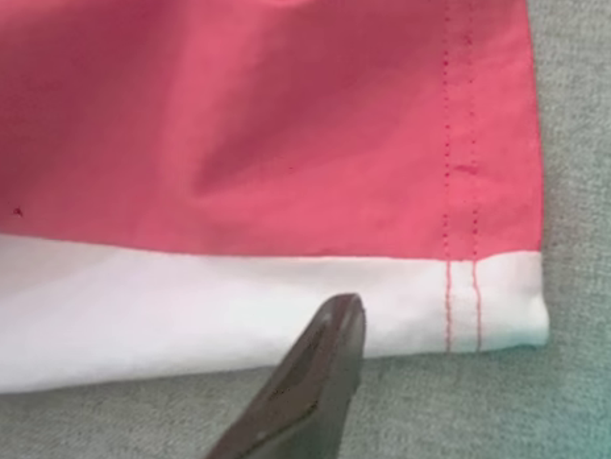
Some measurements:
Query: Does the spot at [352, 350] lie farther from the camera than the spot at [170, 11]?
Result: Nope.
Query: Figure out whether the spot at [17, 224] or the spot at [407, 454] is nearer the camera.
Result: spot at [407, 454]
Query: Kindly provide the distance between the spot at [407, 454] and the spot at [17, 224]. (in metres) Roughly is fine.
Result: 0.09
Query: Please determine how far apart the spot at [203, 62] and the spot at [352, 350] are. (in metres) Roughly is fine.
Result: 0.06
